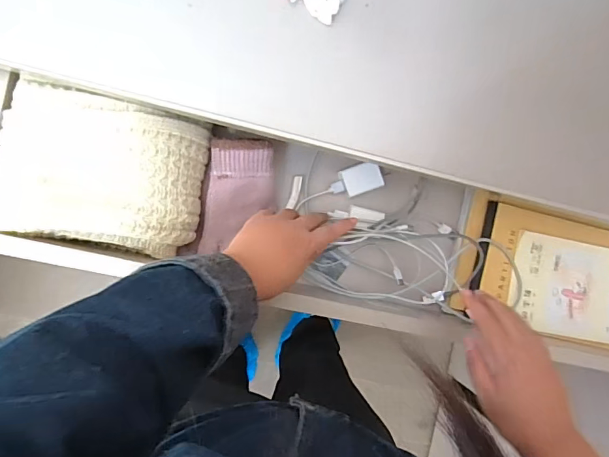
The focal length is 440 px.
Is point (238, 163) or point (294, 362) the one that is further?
point (294, 362)

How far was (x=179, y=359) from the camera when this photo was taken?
0.974 feet

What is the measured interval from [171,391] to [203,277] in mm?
81

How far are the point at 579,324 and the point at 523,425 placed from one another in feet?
0.905

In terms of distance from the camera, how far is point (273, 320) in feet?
3.956

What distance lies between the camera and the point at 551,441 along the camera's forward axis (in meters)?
0.347

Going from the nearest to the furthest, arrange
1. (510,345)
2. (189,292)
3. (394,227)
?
(189,292)
(510,345)
(394,227)

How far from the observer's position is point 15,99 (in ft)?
1.414

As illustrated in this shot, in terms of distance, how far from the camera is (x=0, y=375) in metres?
0.224

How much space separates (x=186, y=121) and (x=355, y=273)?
279mm

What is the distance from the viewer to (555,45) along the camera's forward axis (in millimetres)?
705

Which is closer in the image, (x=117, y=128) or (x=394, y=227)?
(x=117, y=128)

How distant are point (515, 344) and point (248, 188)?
1.020 feet

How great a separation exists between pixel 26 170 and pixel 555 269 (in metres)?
0.610

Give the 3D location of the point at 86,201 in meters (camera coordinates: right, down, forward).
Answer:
(-0.204, -0.025, 0.423)

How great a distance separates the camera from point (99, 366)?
241 mm

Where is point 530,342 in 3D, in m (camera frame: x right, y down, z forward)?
(0.206, 0.103, 0.393)

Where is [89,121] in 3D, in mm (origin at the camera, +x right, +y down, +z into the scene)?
(-205, -102, 429)

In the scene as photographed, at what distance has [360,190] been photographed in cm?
53.3

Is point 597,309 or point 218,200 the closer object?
point 218,200

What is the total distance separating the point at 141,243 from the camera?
17.96 inches

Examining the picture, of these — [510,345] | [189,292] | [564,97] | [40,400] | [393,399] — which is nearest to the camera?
[40,400]

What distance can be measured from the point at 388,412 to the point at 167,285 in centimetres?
108.5
